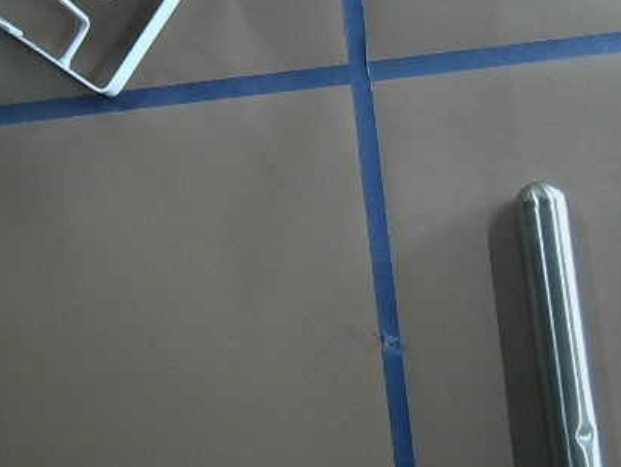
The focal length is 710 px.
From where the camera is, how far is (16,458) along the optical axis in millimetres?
360

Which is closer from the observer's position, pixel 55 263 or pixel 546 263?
pixel 546 263

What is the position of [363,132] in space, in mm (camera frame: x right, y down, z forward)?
(26, -50, 349)

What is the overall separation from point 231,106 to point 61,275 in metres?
0.119

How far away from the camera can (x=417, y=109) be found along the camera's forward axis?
348 millimetres

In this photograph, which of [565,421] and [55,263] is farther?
[55,263]

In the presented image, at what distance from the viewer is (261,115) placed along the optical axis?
0.352 meters

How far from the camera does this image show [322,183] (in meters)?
0.351

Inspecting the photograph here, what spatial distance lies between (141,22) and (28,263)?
13.2 centimetres

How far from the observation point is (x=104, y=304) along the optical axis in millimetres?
357

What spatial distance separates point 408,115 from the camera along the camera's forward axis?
1.141 feet

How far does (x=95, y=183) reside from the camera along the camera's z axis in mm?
357

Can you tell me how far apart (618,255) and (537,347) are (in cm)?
6.0

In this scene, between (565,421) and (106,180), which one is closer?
(565,421)

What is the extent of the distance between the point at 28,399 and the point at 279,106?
192mm

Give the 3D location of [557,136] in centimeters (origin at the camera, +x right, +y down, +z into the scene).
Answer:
(12.1, -4.8, 34.3)

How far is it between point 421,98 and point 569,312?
0.411 feet

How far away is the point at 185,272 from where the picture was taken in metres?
0.355

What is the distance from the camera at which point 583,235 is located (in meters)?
0.343

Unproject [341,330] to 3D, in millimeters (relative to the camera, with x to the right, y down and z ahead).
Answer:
(15, 48, 351)

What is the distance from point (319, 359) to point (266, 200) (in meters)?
0.083
